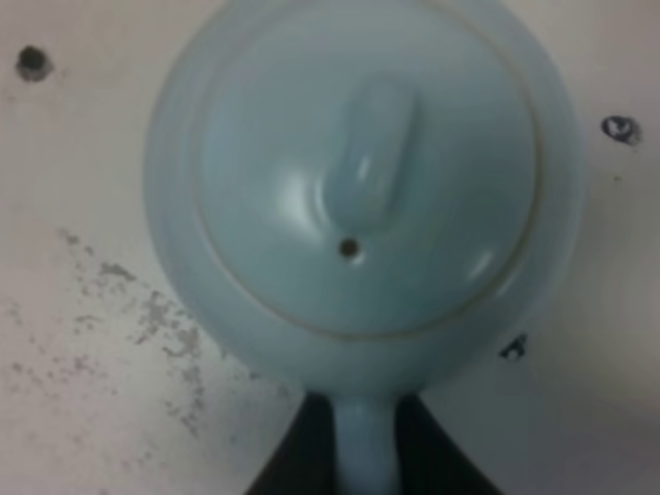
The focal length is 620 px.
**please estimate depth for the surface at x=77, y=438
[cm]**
The surface at x=77, y=438 sits about 19cm away.

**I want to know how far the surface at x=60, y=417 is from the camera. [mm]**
186mm.

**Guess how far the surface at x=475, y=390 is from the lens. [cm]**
Somewhere near 19cm.

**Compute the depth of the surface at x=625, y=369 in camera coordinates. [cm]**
Around 19cm.

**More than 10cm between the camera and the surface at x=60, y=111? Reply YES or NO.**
YES.

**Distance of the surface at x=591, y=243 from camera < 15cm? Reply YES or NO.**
NO.

